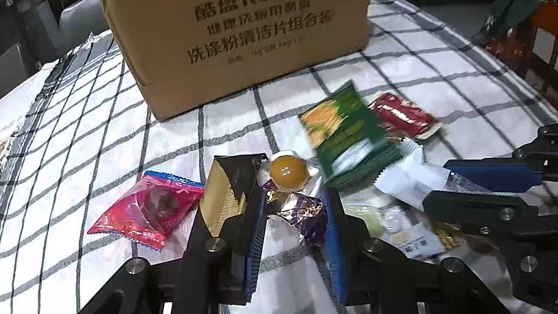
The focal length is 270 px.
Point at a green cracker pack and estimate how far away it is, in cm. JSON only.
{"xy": [353, 148], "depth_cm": 16.3}
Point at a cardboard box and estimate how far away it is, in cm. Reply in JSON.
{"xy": [210, 15], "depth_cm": 18.9}
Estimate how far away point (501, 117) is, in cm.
19.2
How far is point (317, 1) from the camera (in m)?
0.22
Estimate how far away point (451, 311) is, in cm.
4.8
